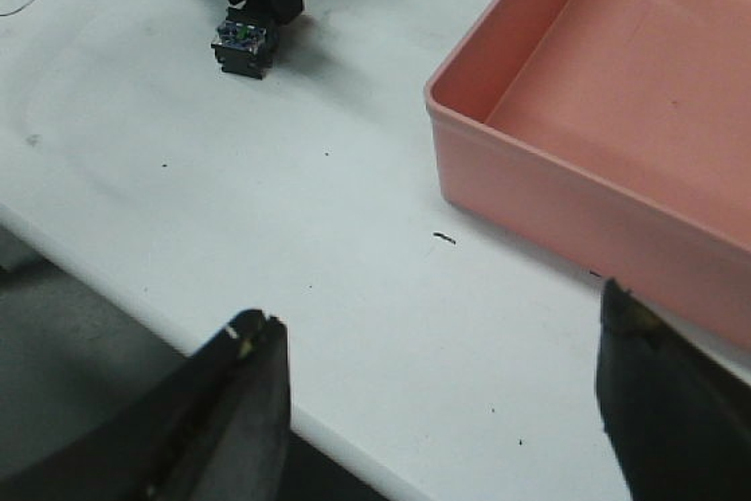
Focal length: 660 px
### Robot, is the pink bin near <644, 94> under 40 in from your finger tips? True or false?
True

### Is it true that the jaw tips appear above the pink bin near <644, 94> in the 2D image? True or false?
False.

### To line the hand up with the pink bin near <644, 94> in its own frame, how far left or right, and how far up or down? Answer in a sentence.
The sideways and vertical offset from the gripper's axis to the pink bin near <644, 94> is 15.1 cm to the right and 4.4 cm down.

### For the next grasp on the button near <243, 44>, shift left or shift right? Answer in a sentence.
In this image, the button near <243, 44> sits on the gripper's left.

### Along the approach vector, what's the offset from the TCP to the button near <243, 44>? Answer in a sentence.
Looking down the gripper's axis, the fingertips are behind the button near <243, 44> by 37.0 cm.

